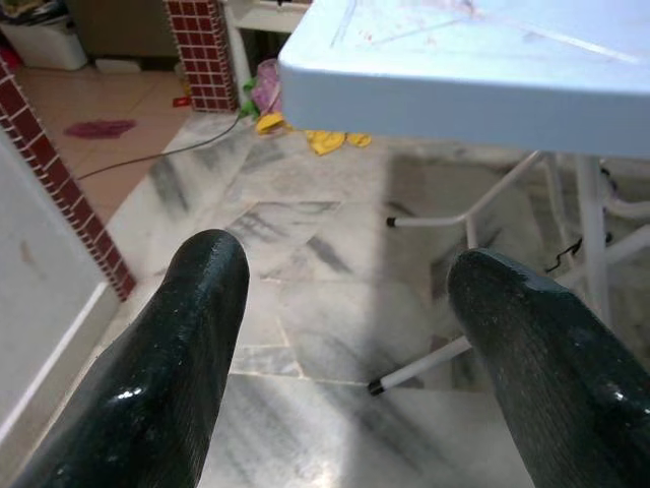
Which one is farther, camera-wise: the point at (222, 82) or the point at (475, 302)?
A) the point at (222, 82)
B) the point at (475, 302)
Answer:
A) the point at (222, 82)
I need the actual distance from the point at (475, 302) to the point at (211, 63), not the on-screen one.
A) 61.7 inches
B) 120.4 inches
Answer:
A) 61.7 inches
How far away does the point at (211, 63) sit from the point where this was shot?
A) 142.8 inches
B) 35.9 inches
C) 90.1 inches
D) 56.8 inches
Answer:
D) 56.8 inches
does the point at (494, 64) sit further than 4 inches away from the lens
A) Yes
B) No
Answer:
A) Yes
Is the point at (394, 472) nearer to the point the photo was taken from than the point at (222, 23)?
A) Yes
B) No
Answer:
A) Yes
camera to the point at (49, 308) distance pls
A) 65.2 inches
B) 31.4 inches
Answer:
B) 31.4 inches
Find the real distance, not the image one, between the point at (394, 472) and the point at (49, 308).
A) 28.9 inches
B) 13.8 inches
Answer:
A) 28.9 inches
